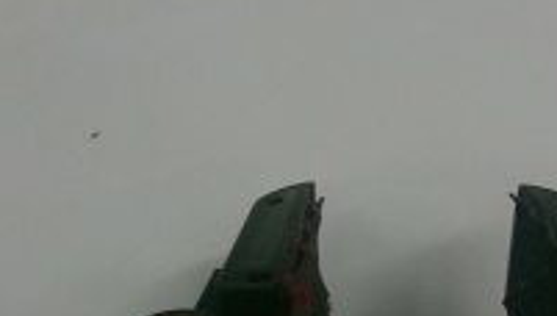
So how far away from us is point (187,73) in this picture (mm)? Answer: about 170 mm
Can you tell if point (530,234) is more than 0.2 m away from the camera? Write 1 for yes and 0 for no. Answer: 0
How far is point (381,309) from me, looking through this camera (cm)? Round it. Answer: about 12 cm
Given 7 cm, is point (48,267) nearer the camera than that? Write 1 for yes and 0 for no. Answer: 0
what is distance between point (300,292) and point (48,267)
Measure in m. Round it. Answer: about 0.07 m
